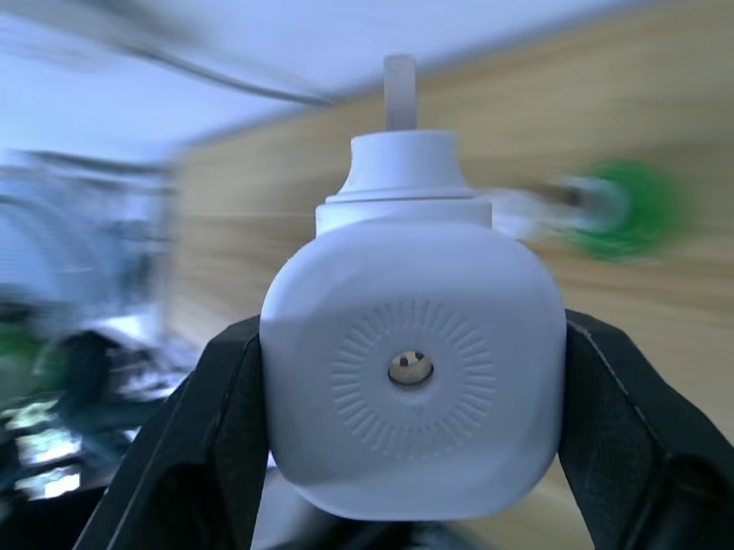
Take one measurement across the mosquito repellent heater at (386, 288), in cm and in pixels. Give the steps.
Actual size ≈ 5.2 cm
Endpoints: (270, 288), (556, 288)
Size in pixels = 556 - 270 = 286 px
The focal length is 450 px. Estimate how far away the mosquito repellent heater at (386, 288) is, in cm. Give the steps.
Distance = focal length × actual size / size in pixels = 450 × 5.2 / 286 = 8.2 cm
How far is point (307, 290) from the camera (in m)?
0.077
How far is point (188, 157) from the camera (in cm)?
77.6
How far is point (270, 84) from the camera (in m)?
0.397
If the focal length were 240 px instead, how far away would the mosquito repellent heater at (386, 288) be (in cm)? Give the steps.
Distance = focal length × actual size / size in pixels = 240 × 5.2 / 286 = 4.4 cm
